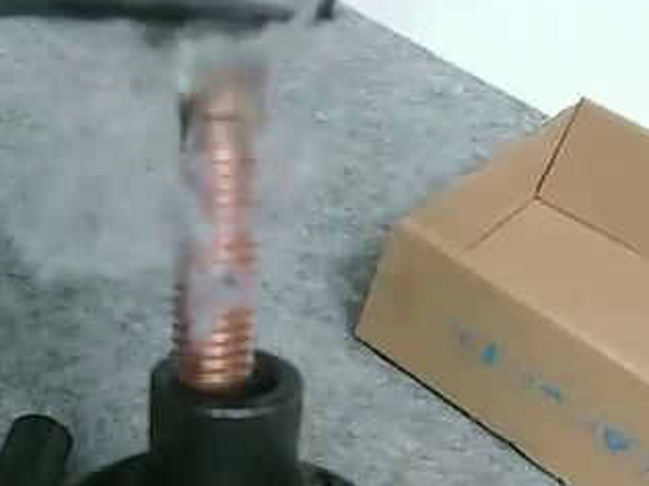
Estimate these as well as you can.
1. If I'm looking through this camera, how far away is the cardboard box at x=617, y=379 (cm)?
26.9 centimeters
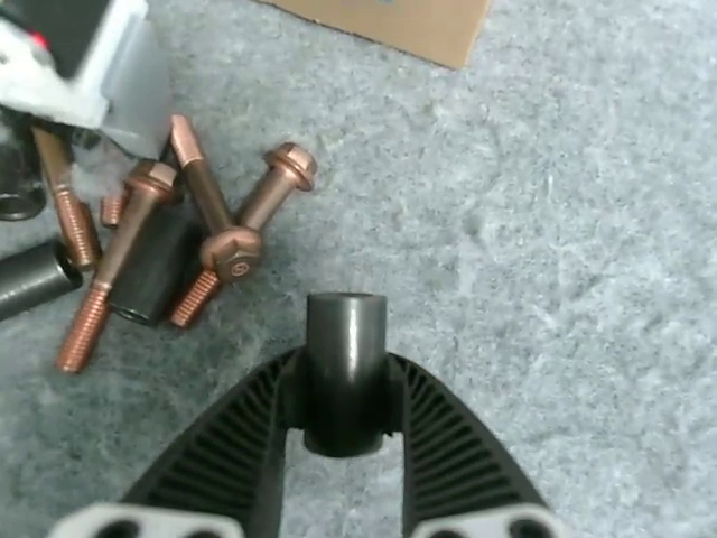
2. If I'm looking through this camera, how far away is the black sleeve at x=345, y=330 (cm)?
11.7 centimeters
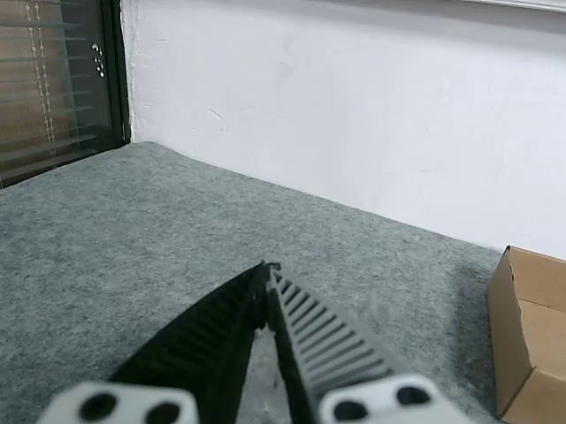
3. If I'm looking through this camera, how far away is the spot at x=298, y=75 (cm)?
46.0 centimeters
